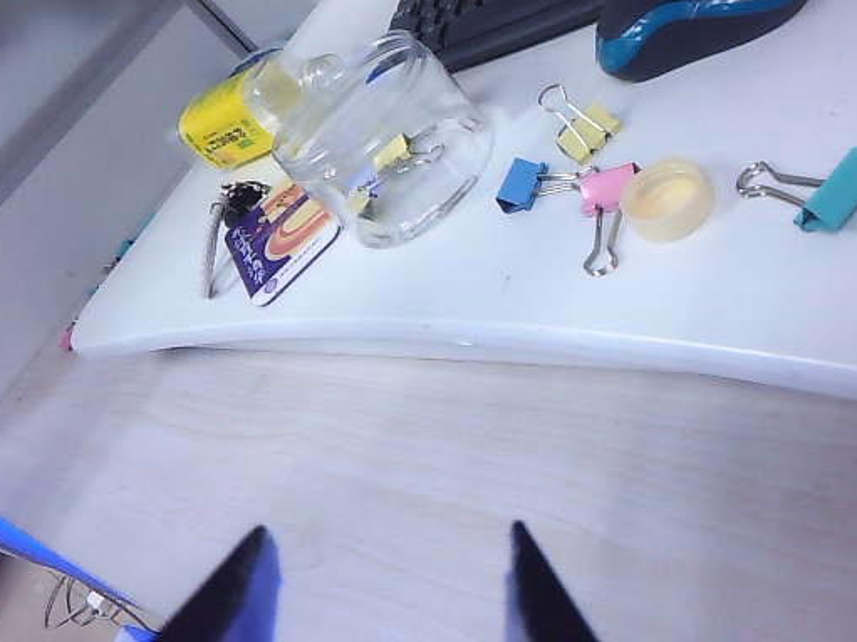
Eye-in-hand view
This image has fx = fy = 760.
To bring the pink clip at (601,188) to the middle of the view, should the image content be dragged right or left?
left
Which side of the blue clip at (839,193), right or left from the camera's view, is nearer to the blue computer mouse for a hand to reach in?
left
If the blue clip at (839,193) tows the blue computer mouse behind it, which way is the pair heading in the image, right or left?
right
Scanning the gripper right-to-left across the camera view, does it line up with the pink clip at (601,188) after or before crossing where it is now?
before
